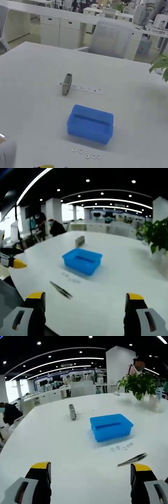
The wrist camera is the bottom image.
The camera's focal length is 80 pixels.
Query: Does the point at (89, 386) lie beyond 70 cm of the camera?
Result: yes
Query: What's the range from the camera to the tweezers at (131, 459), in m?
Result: 0.212 m
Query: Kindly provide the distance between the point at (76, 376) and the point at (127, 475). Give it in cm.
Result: 545.2 cm
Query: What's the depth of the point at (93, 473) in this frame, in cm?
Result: 20.0 cm
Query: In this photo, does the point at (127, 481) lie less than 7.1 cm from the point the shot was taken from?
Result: no
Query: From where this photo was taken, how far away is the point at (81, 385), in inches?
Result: 63.0 in
